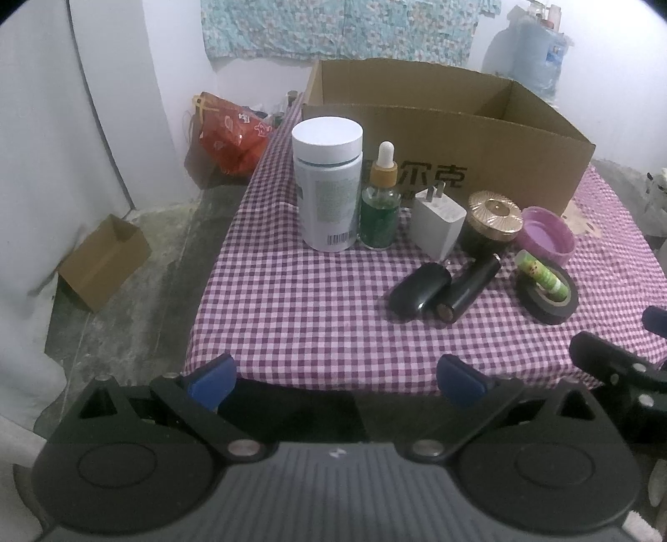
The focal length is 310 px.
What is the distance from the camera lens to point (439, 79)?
0.383 metres

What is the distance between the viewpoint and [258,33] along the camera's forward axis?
1060 millimetres

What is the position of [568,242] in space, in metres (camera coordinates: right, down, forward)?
(0.258, -0.043, 0.279)

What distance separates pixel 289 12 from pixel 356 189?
1374 millimetres

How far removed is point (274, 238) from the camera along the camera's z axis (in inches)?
11.53

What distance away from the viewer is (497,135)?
247mm

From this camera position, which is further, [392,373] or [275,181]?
[275,181]

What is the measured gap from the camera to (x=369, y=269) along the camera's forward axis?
0.269 m

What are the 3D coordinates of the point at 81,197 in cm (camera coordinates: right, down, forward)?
(-91.1, -29.2, 80.3)

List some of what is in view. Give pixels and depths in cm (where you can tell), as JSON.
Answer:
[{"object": "open cardboard box", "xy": [492, 167], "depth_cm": 27.7}, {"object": "white charger", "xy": [438, 225], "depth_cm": 25.1}, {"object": "green dropper bottle", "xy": [380, 200], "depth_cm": 24.2}, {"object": "gold-lidded jar", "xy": [494, 221], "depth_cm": 24.9}, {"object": "small cardboard box", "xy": [104, 263]}, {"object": "red bag", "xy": [231, 134], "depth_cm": 92.6}]

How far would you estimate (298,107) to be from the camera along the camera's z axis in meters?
0.501

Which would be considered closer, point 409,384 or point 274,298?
point 409,384

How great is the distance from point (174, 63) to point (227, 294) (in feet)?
3.523

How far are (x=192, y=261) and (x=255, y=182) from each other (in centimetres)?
67.4

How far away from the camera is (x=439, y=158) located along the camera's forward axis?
0.270 metres

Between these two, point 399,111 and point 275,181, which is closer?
point 399,111

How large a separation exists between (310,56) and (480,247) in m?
1.391

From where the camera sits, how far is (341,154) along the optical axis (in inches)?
7.99
